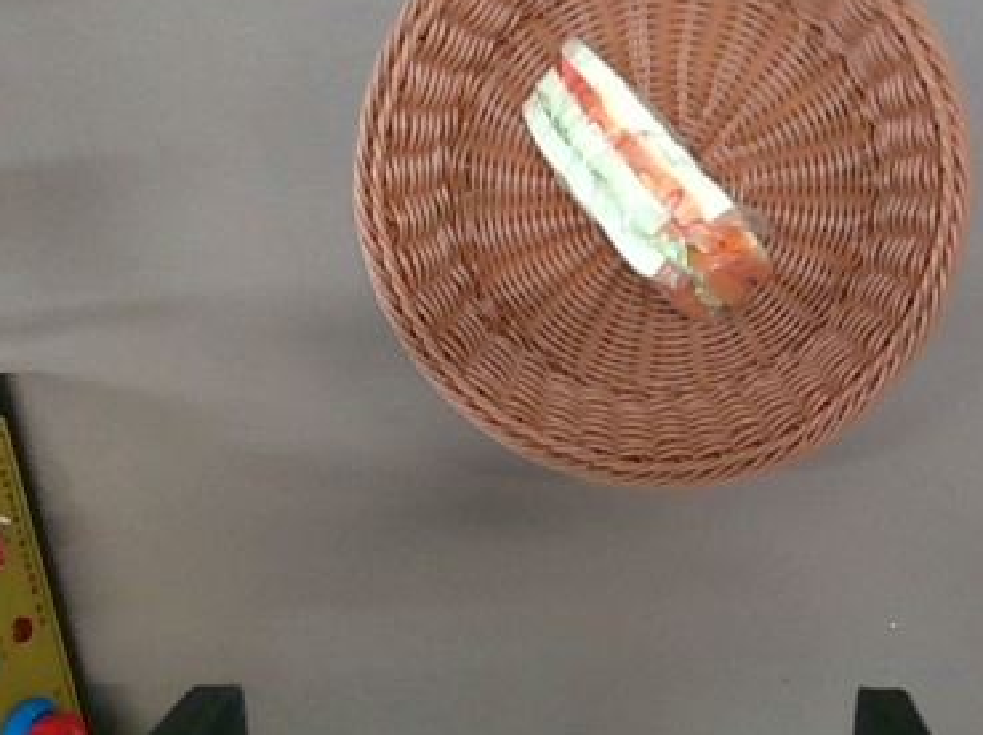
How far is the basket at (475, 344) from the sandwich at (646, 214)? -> 15.1 centimetres
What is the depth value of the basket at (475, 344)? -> 54.1 centimetres
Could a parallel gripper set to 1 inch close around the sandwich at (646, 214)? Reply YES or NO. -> NO
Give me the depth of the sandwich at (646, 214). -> 42.9 centimetres
